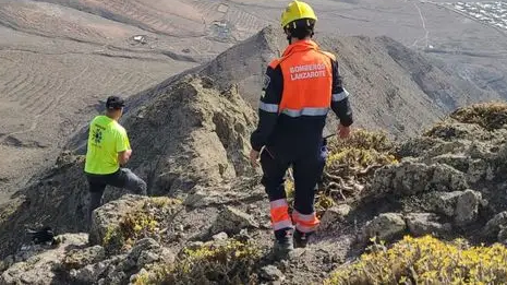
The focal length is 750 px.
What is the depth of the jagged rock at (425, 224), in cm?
541.0
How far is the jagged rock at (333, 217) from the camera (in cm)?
614.8
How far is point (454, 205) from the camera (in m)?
5.582
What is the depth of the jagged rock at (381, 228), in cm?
539.5
